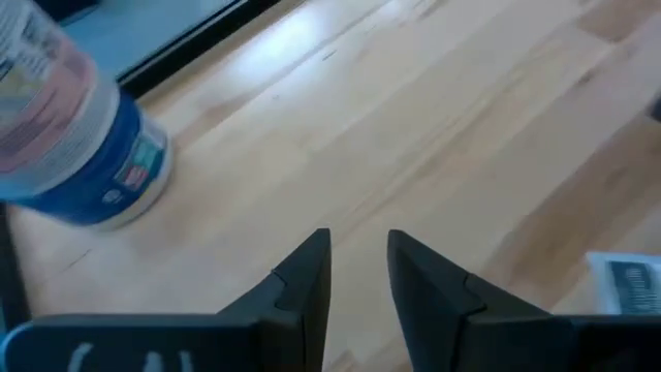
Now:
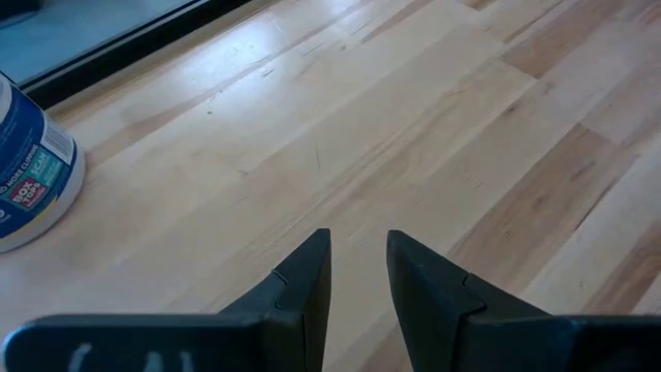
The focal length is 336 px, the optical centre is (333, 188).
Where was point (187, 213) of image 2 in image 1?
[264, 192]
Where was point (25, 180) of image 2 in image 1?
[133, 164]
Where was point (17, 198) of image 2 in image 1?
[127, 181]
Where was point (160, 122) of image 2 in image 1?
[233, 108]
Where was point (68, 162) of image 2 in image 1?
[162, 148]
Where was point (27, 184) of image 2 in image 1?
[134, 168]
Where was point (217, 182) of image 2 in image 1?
[288, 163]
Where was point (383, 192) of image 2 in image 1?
[448, 169]
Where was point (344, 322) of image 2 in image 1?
hidden
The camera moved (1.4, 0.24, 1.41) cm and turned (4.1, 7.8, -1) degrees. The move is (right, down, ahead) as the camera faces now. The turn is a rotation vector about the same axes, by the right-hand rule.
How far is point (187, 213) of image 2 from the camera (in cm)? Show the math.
Same point in image 1: (264, 192)
Lens distortion: small
Corrected for the turn = (264, 192) rotated by (-4.1, -7.8, 1) degrees = (214, 215)
Parallax in x = 214 - 187 = 27 px
Pixels from centre = 214 - 333 = -119 px
Depth = (focal length × move right - pixels from centre × move ahead) / parallax = (336 × 1.4 - (-119) × 1.41) / 27 = (470.4 - (-167.79)) / 27 = 638.19 / 27 = 23.6 cm
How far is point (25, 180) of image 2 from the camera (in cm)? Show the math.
Same point in image 1: (133, 164)
Lens distortion: small
Corrected for the turn = (133, 164) rotated by (-4.1, -7.8, 1) degrees = (66, 183)
Parallax in x = 66 - 25 = 41 px
Pixels from centre = 66 - 333 = -267 px
Depth = (focal length × move right - pixels from centre × move ahead) / parallax = (336 × 1.4 - (-267) × 1.41) / 41 = (470.4 - (-376.47)) / 41 = 846.87 / 41 = 20.7 cm
